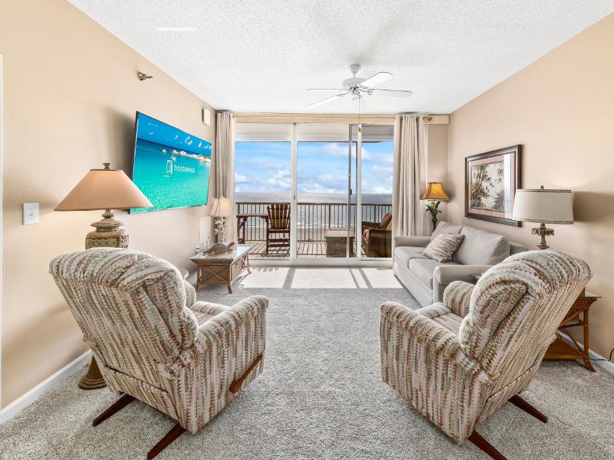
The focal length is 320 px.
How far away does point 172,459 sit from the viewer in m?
1.46

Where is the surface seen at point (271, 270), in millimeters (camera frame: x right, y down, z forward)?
(-557, 643, 5120)

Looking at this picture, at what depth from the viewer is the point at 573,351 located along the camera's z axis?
2.22 m

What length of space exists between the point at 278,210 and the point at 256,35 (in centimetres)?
351

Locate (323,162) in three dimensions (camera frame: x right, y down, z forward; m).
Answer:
(0.29, -1.15, 5.43)

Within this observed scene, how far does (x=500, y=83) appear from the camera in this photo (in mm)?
3511

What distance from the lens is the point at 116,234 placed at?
2141mm

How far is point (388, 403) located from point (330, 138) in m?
4.43

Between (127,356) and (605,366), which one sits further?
(605,366)

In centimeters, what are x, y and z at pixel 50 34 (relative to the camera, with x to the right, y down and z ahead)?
(-158, -121, 206)

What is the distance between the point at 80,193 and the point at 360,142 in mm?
4172

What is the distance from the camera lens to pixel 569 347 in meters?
2.25

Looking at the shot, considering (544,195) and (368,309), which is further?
(368,309)

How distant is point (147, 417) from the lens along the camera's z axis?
174 centimetres

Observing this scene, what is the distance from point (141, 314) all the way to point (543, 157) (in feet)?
11.2

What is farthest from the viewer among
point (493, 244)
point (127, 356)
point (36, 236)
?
point (493, 244)

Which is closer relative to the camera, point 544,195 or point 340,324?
point 544,195

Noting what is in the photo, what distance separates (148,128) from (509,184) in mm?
3664

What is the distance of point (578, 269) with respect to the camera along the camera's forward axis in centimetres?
128

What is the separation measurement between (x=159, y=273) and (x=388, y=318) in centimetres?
113

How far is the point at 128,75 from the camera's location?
2.87 m

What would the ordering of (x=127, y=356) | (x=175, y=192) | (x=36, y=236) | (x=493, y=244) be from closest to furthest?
(x=127, y=356) → (x=36, y=236) → (x=493, y=244) → (x=175, y=192)

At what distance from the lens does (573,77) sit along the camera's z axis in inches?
97.4
